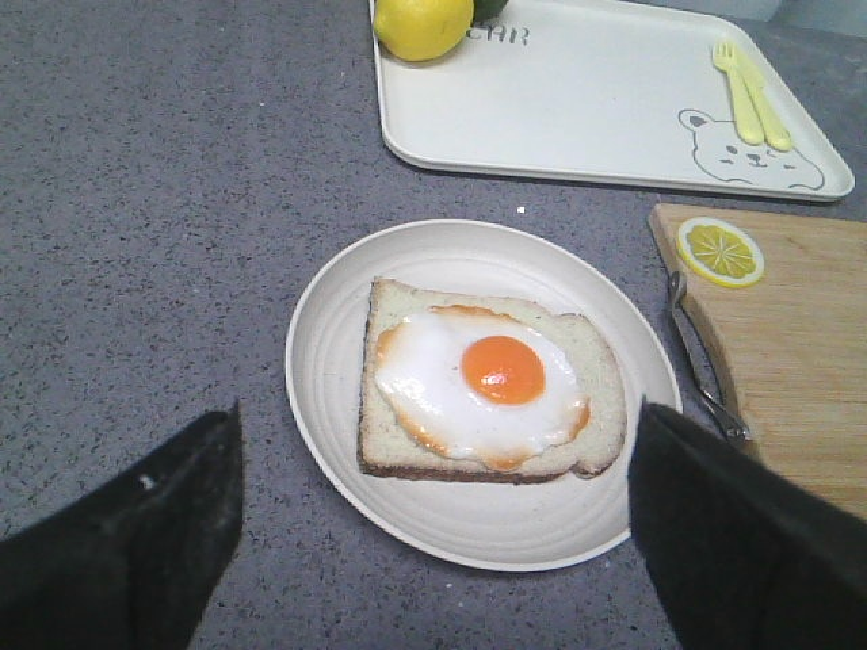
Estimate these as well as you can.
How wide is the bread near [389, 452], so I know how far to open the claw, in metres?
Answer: 0.132 metres.
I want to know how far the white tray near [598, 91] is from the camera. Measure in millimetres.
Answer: 551 millimetres.
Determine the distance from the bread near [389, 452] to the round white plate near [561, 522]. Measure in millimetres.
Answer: 85 millimetres.
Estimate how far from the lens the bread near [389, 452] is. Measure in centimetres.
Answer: 29.5 centimetres.
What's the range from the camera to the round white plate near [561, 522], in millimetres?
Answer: 303 millimetres.
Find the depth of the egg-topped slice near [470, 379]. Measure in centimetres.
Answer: 31.7 centimetres.
